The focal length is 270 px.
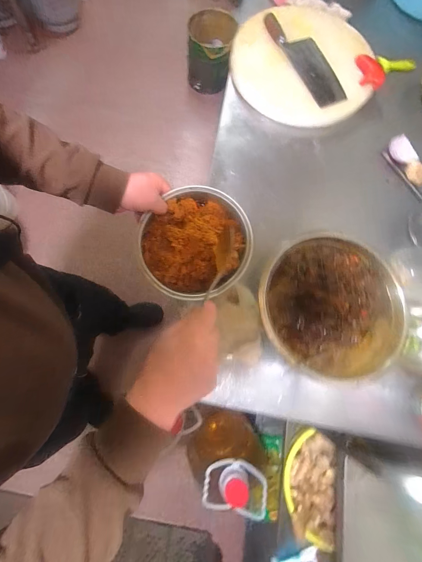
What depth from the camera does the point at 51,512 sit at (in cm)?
28.0

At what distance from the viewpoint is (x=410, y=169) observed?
2.272 ft

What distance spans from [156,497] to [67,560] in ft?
4.016

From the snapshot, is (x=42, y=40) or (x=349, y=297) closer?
(x=349, y=297)

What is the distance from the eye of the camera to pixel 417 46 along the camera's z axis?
3.071ft

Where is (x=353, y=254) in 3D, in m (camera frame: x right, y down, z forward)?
(0.302, -0.071, 0.594)

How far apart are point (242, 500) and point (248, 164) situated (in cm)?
91.7

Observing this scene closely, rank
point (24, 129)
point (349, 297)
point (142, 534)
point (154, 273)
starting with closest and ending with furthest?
point (24, 129)
point (154, 273)
point (349, 297)
point (142, 534)

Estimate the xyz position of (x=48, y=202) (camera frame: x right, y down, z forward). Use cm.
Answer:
(-87.2, -43.5, 129.7)

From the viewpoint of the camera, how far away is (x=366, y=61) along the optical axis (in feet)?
2.294

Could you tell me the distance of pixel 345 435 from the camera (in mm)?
660

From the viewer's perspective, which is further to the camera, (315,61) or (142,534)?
(142,534)

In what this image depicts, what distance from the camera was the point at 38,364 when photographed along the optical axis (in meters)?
0.344

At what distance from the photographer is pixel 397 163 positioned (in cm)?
70.7

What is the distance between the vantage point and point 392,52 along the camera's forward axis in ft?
3.215

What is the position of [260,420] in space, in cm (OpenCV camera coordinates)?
(18.8, 53.2, 120.3)

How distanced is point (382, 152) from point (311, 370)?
619mm

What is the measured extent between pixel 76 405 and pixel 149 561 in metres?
0.978

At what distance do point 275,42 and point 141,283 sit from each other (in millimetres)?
1174

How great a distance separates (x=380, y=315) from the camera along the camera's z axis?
1.927 ft

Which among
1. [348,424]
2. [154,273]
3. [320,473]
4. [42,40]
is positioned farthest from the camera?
[42,40]

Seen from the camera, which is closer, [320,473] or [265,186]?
[265,186]

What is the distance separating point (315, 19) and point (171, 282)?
960mm
